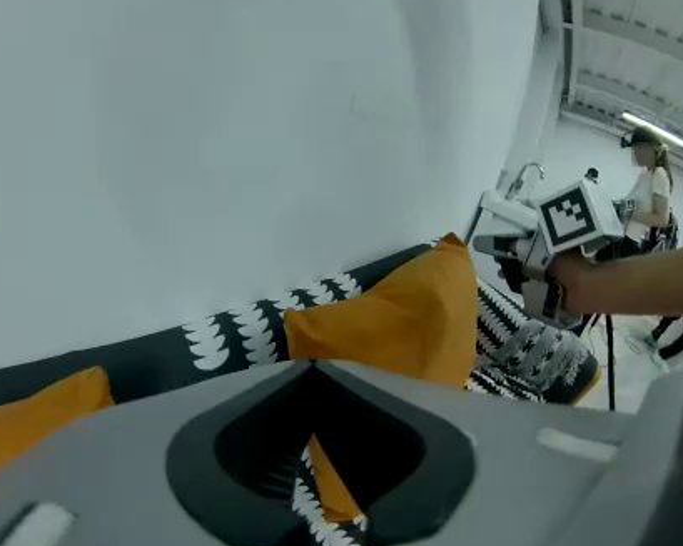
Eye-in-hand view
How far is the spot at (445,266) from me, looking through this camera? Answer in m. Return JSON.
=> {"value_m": 0.416}
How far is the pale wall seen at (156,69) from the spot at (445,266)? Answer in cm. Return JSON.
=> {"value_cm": 46.6}
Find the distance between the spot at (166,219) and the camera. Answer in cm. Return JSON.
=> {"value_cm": 22.9}
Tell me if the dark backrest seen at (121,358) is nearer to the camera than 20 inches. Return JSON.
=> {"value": true}
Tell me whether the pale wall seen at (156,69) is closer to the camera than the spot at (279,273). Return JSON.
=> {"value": true}
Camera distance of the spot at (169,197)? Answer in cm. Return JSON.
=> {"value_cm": 22.1}
